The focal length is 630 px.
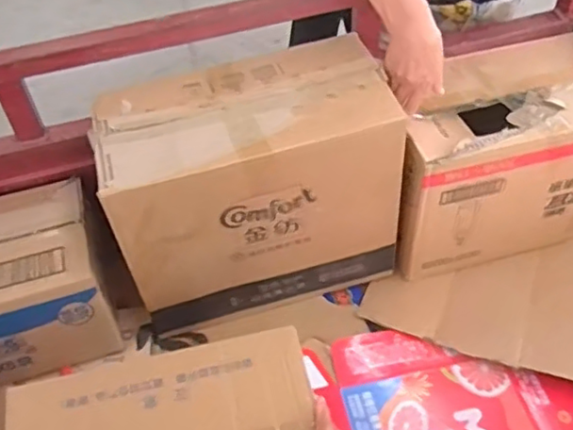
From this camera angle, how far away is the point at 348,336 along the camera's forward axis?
1024 millimetres

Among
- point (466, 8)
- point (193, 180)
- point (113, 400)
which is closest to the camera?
point (113, 400)

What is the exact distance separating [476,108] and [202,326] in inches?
22.55

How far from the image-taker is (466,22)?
1.20 meters

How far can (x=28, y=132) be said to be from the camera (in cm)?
98.8

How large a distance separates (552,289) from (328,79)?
53.8cm

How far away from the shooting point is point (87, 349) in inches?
38.94

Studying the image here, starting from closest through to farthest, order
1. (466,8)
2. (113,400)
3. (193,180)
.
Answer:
(113,400), (193,180), (466,8)

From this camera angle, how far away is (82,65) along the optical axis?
36.10 inches

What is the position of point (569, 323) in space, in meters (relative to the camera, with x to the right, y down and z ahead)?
(0.461, 0.177, 1.027)

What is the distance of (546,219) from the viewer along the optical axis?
1.08 meters

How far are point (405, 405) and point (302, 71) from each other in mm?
521

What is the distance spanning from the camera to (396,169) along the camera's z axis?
91.4 centimetres

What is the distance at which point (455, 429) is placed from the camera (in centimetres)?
90.6

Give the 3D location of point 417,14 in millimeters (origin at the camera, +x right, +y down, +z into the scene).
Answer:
(183, -279, 872)

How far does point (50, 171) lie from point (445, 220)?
65.8cm

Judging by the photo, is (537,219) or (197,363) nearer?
(197,363)

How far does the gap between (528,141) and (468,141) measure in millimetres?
86

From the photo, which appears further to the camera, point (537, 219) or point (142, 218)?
point (537, 219)

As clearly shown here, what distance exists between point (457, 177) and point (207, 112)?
0.38 metres

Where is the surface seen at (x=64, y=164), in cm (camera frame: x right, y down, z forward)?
(-37.1, -8.4, 104.5)

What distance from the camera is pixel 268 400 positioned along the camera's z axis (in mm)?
741

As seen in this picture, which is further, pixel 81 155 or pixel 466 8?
pixel 466 8
